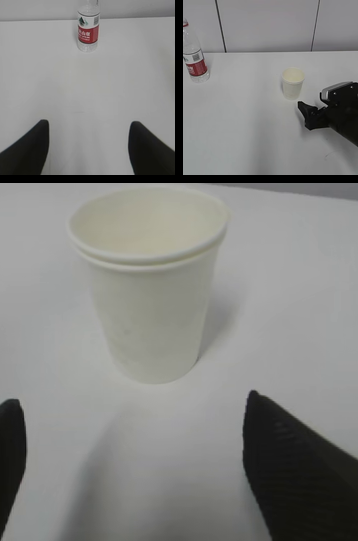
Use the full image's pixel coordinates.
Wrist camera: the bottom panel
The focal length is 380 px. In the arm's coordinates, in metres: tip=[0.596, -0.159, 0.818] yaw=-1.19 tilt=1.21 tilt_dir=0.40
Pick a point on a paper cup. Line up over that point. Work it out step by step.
Paper cup: pixel (150, 280)
Spot straight below the gripper: (142, 502)
Error right in the image ≈ 0.008 m
Error up in the image ≈ 0.066 m
Image right, in the arm's axes = (cos(yaw), sin(yaw)) = (cos(-1.19), sin(-1.19)) = (0.372, -0.928)
Image up, in the arm's axes = (-sin(yaw), cos(yaw)) = (0.928, 0.372)
Move = error right × image right + error up × image up = 0.008 × (0.372, -0.928) + 0.066 × (0.928, 0.372) = (0.064, 0.017) m
New position = tip + move = (0.596, -0.159) + (0.064, 0.017) = (0.660, -0.142) m
Length of the move = √(0.064² + 0.017²) = 0.066 m
Lined up already (within 0.02 m)? 0.066 ≥ 0.02, so no
